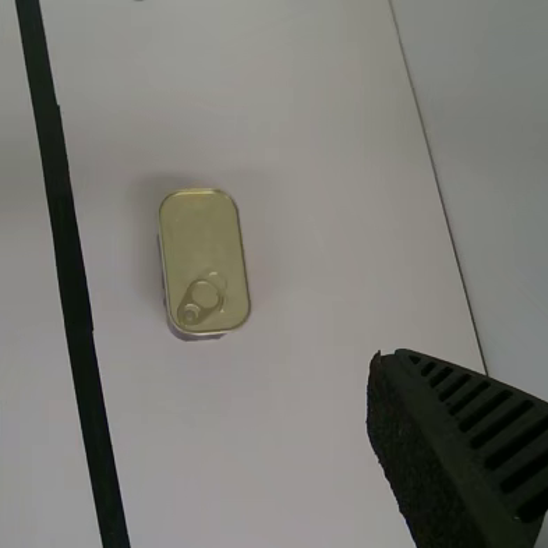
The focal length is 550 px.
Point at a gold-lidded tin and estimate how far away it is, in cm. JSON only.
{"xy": [200, 234], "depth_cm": 37.0}
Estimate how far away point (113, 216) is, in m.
0.411
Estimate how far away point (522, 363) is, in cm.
41.1
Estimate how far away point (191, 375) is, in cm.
40.0
